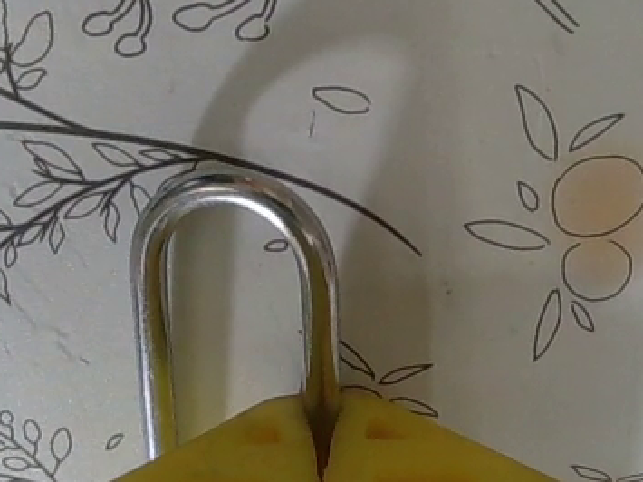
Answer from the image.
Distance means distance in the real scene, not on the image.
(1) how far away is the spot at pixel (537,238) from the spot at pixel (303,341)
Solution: 33 mm
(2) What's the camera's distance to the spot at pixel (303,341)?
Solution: 92 mm
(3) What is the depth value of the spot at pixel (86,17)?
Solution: 77 mm
